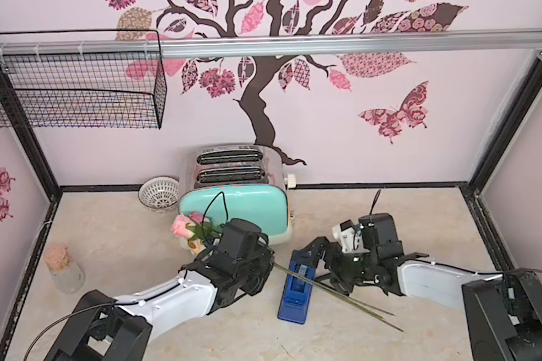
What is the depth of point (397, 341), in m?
0.947
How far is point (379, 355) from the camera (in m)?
0.931
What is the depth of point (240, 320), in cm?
98.0
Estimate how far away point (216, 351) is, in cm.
93.5
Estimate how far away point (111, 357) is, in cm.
49.3
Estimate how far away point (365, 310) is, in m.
0.880
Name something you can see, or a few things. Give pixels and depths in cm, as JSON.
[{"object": "patterned ceramic bowl", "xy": [159, 192], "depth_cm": 119.2}, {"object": "glass jar with pink lid", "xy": [68, 275], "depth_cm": 98.5}]
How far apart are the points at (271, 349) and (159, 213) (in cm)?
45.0
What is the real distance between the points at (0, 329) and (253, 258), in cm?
62.5
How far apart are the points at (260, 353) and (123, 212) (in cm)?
53.6
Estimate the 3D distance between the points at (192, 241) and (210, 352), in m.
0.235
